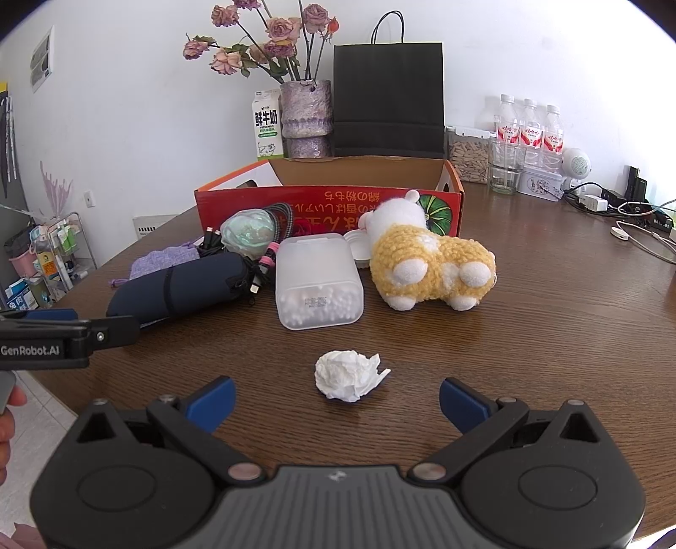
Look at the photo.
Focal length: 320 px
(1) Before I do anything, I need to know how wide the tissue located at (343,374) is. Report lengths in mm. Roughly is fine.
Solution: About 30 millimetres.
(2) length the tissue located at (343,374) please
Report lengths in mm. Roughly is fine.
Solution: About 43 millimetres.
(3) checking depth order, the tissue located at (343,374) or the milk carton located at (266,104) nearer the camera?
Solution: The tissue.
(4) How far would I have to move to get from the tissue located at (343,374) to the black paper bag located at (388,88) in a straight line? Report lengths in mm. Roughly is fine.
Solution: About 658 millimetres.
